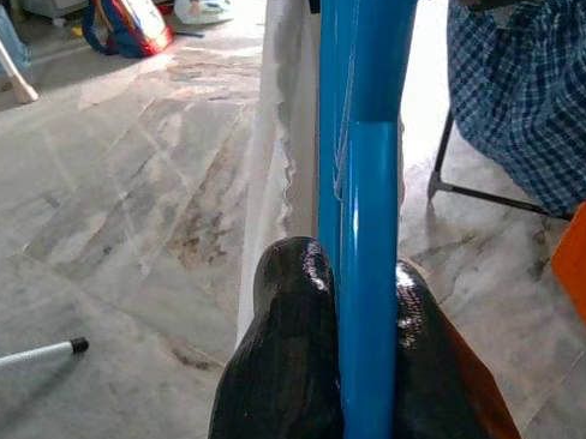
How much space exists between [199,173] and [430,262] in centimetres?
62.9

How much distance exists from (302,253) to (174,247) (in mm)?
1027

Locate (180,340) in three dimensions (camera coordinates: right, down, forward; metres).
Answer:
(-0.206, 0.224, 0.897)

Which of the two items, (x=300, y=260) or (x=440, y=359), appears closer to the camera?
(x=440, y=359)

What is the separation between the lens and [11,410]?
0.802m

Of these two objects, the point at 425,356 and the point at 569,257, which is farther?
the point at 569,257

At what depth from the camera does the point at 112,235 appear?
1.104 metres

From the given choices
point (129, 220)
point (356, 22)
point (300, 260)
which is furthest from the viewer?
point (129, 220)

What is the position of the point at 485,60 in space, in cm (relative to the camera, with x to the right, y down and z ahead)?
(26.1, -21.5, 65.4)

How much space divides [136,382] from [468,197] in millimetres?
865

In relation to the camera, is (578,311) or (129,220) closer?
(578,311)

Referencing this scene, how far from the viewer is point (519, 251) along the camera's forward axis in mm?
1061

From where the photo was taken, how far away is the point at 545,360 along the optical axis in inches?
33.77

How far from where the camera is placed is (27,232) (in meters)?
1.119

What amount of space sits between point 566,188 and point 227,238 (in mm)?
693

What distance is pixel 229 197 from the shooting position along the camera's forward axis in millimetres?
1205

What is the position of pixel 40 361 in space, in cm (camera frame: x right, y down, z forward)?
(-42.9, 24.2, 82.7)

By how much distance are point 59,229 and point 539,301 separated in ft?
3.458

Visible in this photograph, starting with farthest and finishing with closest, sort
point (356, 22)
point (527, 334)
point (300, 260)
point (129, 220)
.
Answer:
point (129, 220), point (527, 334), point (300, 260), point (356, 22)

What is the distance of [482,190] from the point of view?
1215 mm

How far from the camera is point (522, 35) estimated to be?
60.3 centimetres

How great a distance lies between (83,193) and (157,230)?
0.254 metres

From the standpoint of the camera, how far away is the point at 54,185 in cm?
124.9
